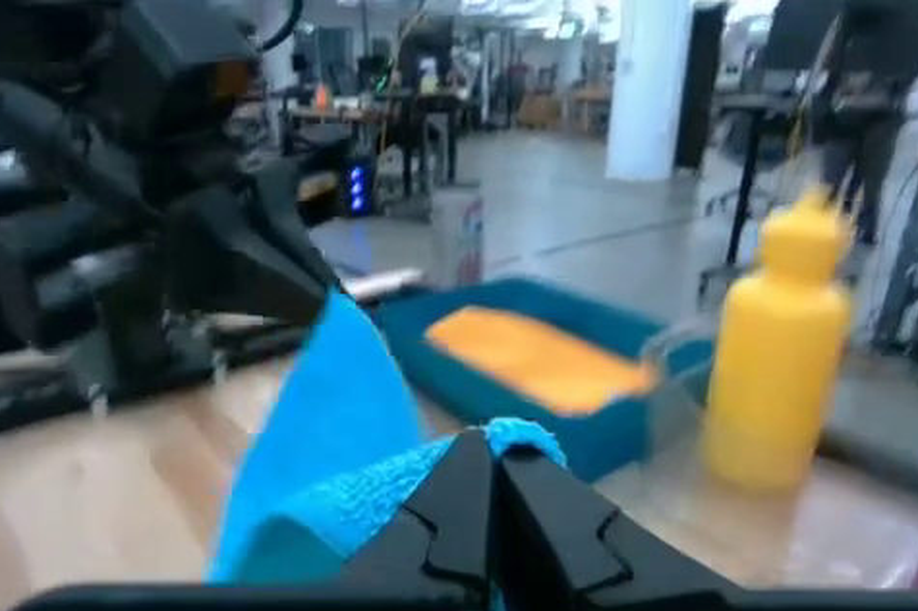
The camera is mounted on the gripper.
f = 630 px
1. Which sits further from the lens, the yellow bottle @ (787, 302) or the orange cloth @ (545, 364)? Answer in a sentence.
My answer is the orange cloth.
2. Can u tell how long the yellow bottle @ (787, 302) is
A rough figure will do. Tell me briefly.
19cm or so.
